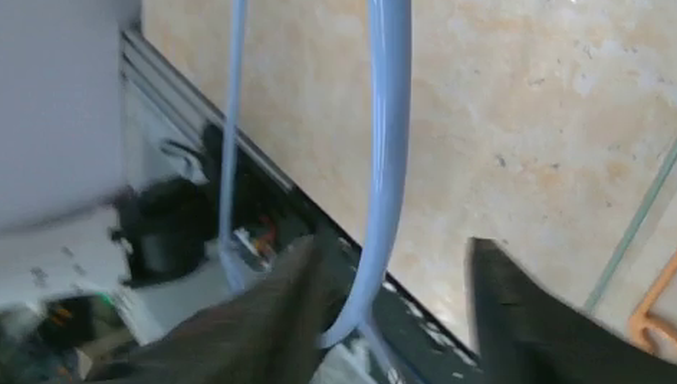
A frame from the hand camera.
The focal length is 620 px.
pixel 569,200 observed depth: 37.7 centimeters
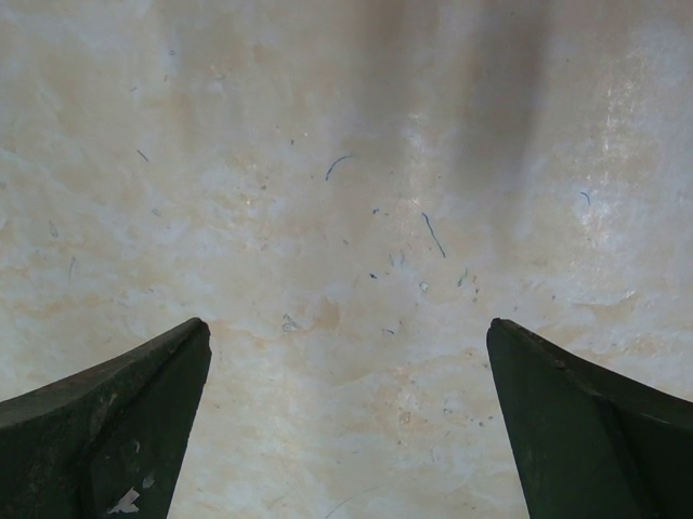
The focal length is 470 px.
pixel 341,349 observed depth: 26.6 centimeters
